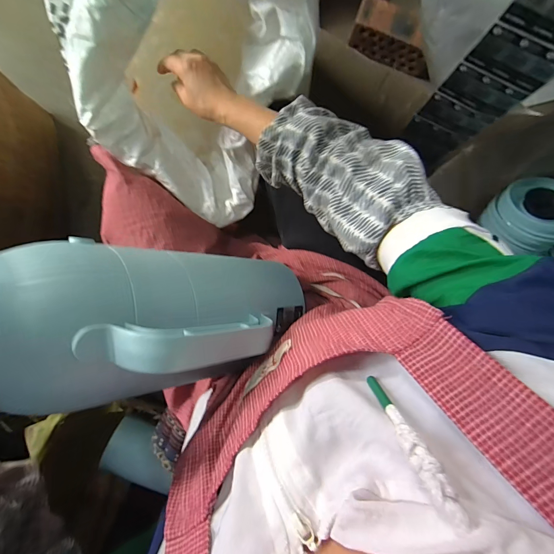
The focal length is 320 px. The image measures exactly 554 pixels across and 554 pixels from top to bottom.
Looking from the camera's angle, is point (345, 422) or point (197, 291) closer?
point (345, 422)

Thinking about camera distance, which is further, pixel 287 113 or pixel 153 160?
pixel 153 160

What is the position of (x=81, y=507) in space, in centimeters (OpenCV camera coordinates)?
(-52.1, 61.3, 85.7)

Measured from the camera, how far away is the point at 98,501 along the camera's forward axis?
88.5 centimetres

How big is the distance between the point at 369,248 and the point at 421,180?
0.070m

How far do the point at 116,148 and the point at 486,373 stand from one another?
1.687 ft

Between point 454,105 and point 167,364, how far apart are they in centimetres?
52.5

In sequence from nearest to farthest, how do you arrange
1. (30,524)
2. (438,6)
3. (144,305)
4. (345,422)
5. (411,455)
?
(411,455)
(345,422)
(144,305)
(30,524)
(438,6)

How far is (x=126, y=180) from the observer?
46.0 centimetres

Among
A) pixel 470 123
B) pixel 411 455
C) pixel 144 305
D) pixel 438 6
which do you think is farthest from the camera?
pixel 470 123

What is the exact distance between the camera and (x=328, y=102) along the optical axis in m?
0.939

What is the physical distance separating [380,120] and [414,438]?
0.978m

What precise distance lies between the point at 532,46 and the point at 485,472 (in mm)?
447

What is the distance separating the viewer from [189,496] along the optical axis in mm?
229

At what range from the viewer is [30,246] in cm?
22.5

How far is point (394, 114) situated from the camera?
920 mm

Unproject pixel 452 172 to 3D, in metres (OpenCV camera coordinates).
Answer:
(0.312, -0.186, 0.573)

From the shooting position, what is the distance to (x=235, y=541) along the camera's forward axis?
17.2 cm

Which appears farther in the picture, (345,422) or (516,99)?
(516,99)

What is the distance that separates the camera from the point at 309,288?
0.438 m

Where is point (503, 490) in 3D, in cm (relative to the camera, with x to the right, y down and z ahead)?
(10.3, 9.7, 14.7)

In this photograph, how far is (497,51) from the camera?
0.378 metres

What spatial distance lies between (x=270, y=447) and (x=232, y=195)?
408 millimetres
